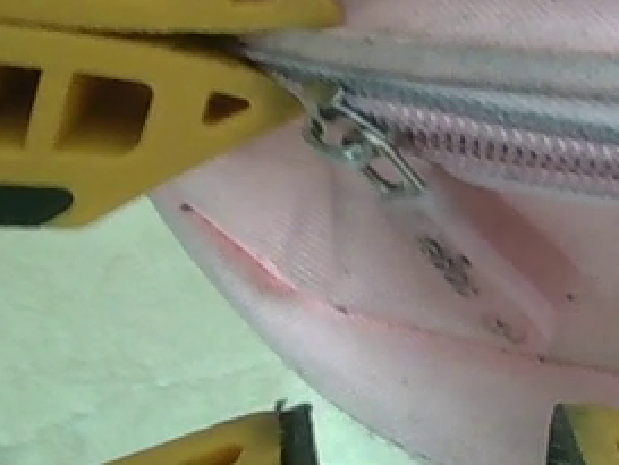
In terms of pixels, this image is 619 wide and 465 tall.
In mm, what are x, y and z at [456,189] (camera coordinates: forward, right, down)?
(117, 20, -6)

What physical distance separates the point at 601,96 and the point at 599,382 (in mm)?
43

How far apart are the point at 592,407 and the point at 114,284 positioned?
9.01 inches

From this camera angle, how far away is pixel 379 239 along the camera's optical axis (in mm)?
134

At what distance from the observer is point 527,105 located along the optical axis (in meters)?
0.104

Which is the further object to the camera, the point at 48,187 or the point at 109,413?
the point at 109,413

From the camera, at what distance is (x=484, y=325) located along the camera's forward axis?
12.8cm

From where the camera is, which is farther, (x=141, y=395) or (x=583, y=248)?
(x=141, y=395)

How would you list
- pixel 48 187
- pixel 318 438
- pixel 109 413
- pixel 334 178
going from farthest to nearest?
pixel 109 413
pixel 318 438
pixel 334 178
pixel 48 187

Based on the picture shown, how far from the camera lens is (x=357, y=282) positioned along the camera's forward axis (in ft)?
0.451

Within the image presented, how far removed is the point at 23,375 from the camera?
12.18 inches

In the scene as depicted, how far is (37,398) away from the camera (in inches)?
11.96

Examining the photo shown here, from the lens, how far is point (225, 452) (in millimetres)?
85

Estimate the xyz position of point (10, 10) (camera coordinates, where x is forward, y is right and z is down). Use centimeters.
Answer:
(10.2, -3.3, -2.5)

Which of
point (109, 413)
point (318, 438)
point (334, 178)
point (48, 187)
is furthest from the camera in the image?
point (109, 413)

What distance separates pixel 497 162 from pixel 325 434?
6.07 inches

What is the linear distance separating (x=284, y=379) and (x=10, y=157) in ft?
0.521

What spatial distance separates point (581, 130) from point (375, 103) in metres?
0.026

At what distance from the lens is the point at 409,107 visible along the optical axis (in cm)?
11.1

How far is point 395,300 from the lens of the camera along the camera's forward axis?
0.135 metres

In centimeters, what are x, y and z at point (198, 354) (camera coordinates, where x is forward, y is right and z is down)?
(27.6, -3.2, 3.5)

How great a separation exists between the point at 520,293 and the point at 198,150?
47mm

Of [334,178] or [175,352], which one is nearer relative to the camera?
[334,178]
